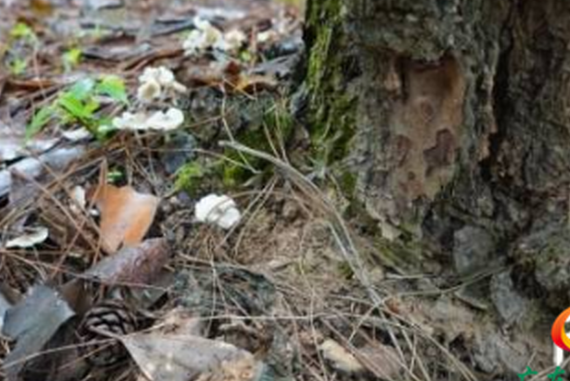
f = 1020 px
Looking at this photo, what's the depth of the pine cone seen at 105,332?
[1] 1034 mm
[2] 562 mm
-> [2]
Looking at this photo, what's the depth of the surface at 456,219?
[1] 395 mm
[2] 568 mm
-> [2]
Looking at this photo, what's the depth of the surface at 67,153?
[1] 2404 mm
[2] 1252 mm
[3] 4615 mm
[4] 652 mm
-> [4]
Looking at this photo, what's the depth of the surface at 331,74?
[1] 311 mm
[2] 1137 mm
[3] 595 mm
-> [3]
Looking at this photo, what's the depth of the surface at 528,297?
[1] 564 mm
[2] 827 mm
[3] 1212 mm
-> [1]
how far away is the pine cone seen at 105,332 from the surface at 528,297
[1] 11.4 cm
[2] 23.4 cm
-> [2]
